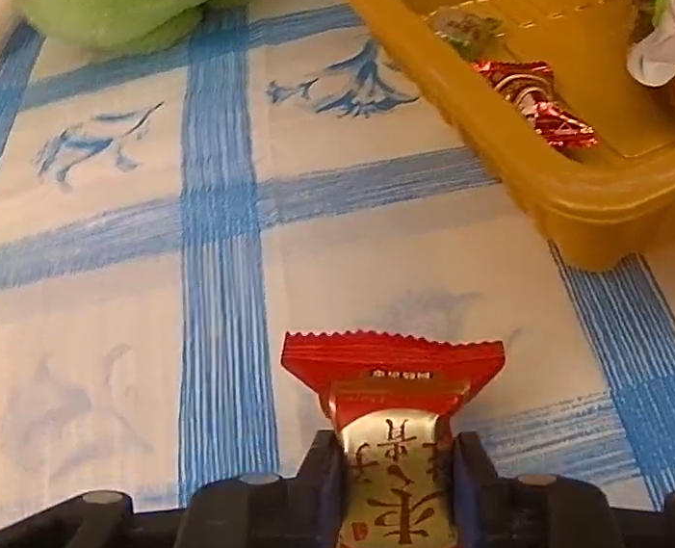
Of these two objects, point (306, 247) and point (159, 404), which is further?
point (306, 247)

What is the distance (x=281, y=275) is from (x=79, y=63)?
0.615ft

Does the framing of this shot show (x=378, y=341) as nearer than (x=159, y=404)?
Yes

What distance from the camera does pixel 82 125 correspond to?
29.9 cm

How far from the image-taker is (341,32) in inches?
12.20

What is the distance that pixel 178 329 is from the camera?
0.737ft

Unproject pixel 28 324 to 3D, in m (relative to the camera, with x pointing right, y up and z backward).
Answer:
(-0.109, -0.017, -0.236)

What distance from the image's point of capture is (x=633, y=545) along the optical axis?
0.284 feet

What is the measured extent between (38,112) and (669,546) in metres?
0.32

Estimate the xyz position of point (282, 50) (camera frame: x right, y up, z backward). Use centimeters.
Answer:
(-2.5, 9.9, -30.7)

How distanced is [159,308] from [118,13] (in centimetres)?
13.9

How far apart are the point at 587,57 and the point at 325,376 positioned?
19.3cm

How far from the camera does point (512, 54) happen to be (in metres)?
0.28

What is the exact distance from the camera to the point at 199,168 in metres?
0.27

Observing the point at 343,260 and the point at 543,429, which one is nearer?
the point at 543,429

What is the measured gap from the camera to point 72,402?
0.21 m

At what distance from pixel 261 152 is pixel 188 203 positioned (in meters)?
0.03

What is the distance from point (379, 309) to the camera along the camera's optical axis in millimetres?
218

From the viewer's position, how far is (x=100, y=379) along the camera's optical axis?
0.713 ft

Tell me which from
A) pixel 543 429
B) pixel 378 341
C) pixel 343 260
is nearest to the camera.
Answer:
pixel 378 341

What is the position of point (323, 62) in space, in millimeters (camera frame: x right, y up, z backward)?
(-7, 90, -298)

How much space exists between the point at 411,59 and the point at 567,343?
91 mm

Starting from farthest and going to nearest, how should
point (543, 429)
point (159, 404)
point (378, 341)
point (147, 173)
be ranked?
point (147, 173), point (159, 404), point (543, 429), point (378, 341)
